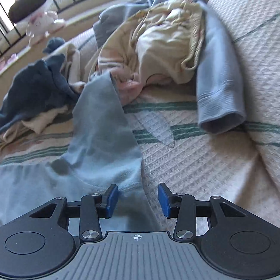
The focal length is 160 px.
extra depth of the spot at pixel (45, 110) over the spot at pixel (237, 204) ... 7 inches
the sleeve at (103, 133) distance from viewpoint ... 9 inches
depth at the spot at pixel (97, 176) ... 8 inches
camera-to-spot at pixel (111, 158) distance ... 8 inches
